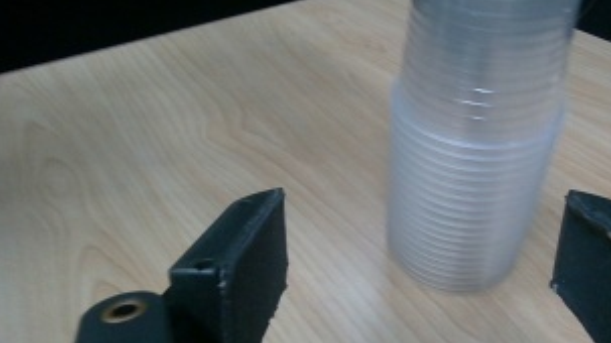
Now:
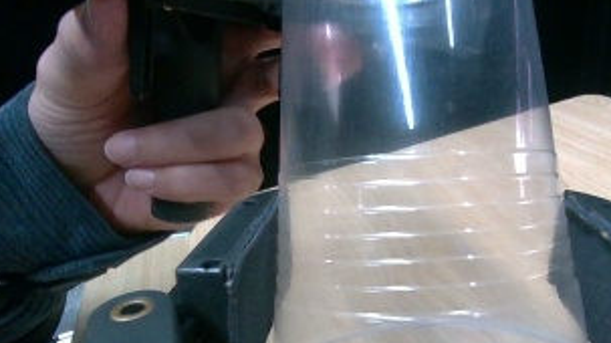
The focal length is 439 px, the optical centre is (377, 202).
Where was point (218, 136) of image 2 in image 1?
out of view
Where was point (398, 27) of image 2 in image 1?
out of view
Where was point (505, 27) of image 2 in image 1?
out of view
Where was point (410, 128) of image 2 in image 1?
out of view
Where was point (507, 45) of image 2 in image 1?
moved
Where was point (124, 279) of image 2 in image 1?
out of view
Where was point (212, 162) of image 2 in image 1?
out of view
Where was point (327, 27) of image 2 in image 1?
out of view
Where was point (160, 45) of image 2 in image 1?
out of view
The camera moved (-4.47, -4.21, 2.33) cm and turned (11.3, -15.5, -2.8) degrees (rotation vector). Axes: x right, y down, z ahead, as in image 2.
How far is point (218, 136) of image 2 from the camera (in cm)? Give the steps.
In image 1: out of view, so can't triangulate
Depth by eye: about 16.3 cm
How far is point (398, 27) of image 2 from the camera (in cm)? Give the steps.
In image 1: out of view, so can't triangulate
Depth by eye: about 7.5 cm
